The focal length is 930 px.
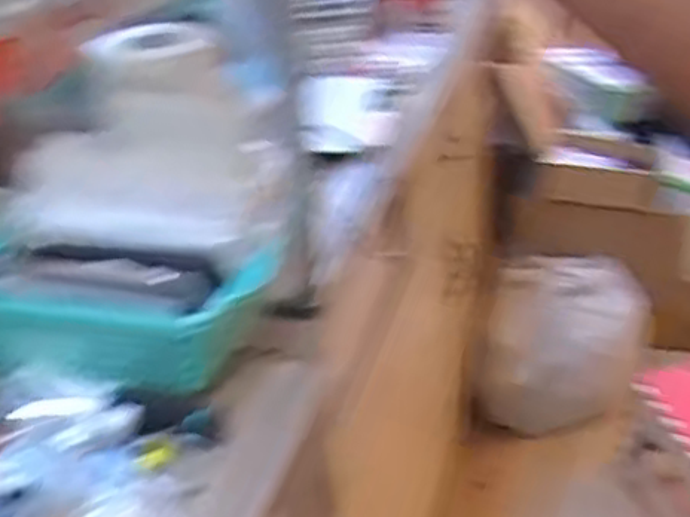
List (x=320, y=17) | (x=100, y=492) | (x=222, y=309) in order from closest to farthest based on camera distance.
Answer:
(x=100, y=492), (x=222, y=309), (x=320, y=17)

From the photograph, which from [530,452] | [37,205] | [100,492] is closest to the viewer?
[100,492]

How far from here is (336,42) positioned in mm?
1165

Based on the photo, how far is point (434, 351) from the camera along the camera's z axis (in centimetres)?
142.0

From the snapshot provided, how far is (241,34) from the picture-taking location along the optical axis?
3.896 ft

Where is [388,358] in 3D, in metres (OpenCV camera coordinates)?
(0.065, 0.149, 1.385)

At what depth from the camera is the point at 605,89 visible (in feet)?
6.331

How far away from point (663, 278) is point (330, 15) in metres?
0.849

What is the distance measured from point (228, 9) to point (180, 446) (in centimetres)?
70.3

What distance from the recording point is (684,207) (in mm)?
1649

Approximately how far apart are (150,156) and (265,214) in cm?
9.5

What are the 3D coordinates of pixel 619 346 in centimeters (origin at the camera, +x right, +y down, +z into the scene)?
(46.7, 15.1, 158.2)

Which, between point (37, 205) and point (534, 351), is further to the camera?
point (534, 351)

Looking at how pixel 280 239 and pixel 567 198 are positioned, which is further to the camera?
pixel 567 198

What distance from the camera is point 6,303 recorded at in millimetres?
640

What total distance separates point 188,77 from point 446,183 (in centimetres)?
64.3

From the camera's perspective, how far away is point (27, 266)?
2.202 feet

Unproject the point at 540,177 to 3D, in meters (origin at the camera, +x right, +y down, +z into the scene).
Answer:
(0.352, -0.146, 1.675)

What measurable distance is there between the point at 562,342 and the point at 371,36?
0.685 metres

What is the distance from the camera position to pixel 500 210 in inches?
65.83

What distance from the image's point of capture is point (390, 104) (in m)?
1.096

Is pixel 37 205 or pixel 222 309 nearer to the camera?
pixel 222 309

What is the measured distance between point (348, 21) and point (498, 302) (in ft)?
2.095
